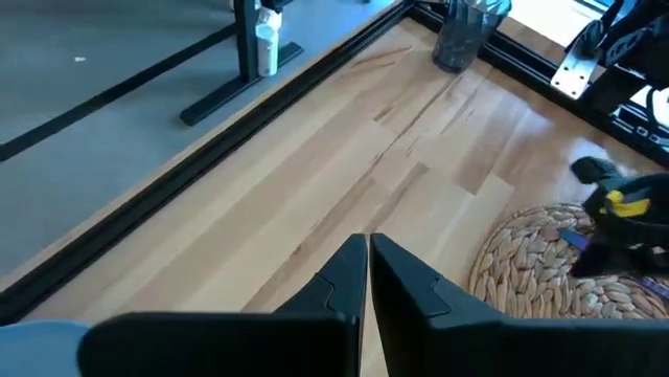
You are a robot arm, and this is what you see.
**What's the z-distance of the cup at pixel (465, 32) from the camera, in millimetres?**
Approximately 515 mm.

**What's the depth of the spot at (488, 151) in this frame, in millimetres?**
About 491 mm from the camera.

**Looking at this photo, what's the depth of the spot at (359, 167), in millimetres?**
Around 440 mm.

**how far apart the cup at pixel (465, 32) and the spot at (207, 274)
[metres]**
Roughly 0.495 m in a straight line.

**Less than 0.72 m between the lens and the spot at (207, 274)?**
Yes

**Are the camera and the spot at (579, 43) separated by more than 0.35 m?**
Yes

